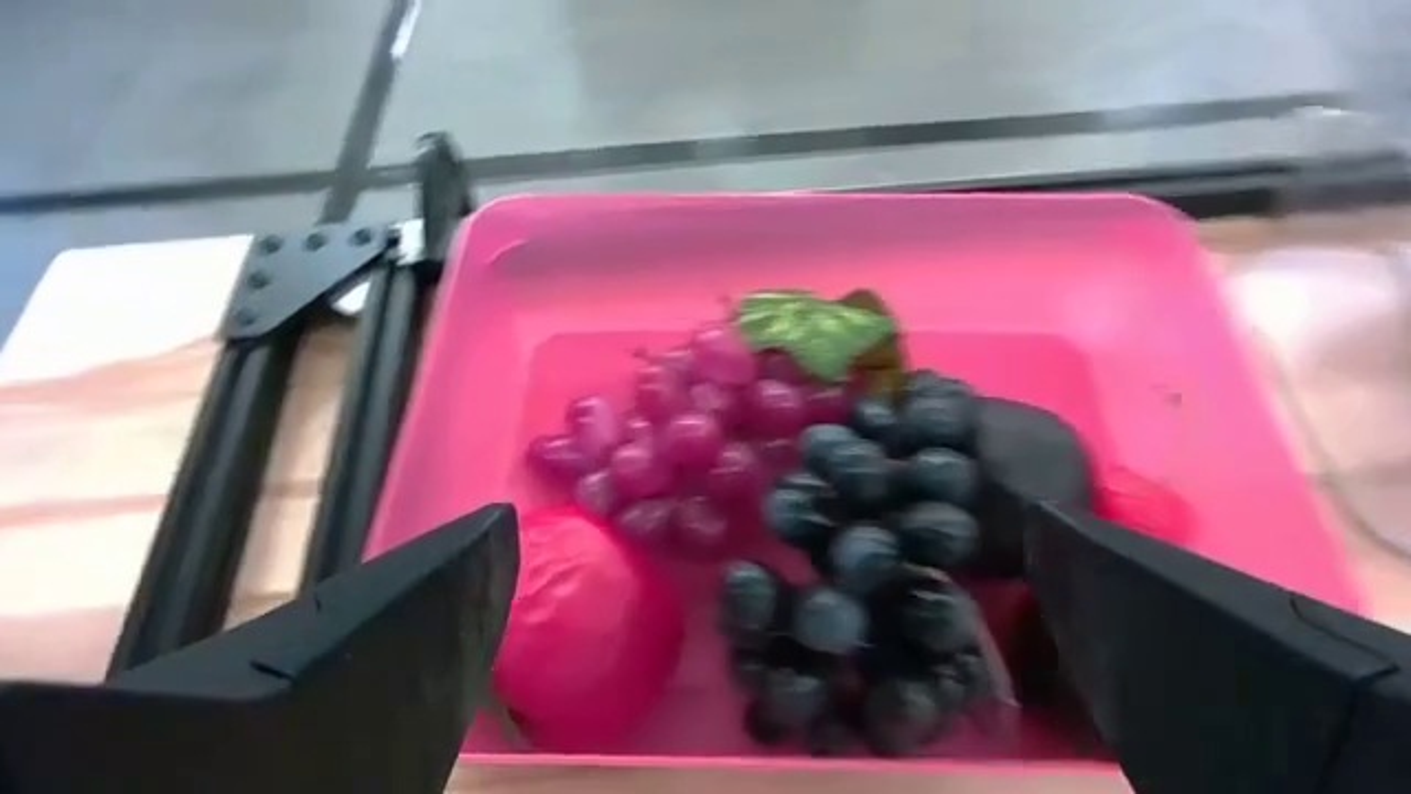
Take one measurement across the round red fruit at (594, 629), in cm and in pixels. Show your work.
Real span ~ 6.0 cm
Edge pixels: (572, 750), (612, 533)
Span in the image = sqrt((612 - 572)**2 + (750 - 533)**2) = 221 px
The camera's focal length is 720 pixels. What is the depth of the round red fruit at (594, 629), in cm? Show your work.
Depth = focal length * real span / span in the image = 720 * 6.0 / 221 = 19.5 cm
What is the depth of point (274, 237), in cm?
31.2
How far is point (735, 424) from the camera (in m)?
0.231
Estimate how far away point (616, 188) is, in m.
1.603
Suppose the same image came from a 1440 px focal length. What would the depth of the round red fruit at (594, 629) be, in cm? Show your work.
Depth = focal length * real span / span in the image = 1440 * 6.0 / 221 = 39.1 cm
